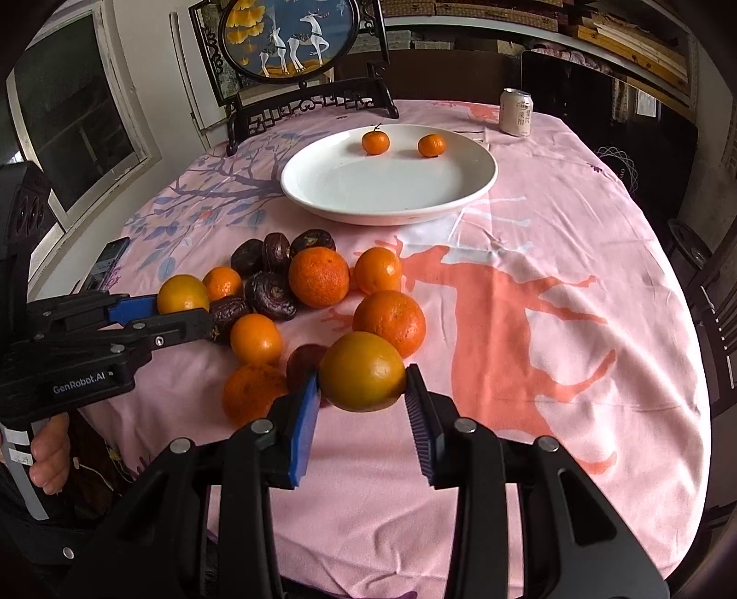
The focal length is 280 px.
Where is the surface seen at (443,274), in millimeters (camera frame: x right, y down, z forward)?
(63, -21, 221)

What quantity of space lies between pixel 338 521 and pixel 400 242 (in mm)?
222

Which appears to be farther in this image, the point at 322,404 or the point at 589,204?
the point at 589,204

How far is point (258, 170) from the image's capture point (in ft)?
1.362

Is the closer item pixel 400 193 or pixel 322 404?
pixel 322 404

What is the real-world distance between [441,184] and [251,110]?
51.5 cm

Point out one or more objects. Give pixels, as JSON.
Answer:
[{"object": "dark stand", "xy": [295, 41]}]

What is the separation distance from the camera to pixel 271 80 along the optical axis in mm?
461

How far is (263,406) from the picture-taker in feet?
0.465

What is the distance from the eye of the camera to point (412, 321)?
0.538ft

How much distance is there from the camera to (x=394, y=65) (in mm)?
912

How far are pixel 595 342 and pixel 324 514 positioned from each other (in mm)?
210

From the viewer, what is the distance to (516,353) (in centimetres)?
16.9

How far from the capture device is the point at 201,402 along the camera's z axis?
172 mm

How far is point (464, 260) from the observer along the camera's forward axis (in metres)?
0.227

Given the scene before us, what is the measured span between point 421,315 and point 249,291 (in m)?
0.124

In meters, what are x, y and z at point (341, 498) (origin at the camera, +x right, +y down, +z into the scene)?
(-0.012, 0.104, 0.122)

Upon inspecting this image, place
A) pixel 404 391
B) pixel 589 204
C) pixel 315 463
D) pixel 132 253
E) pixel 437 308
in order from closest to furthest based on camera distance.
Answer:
1. pixel 404 391
2. pixel 315 463
3. pixel 437 308
4. pixel 589 204
5. pixel 132 253
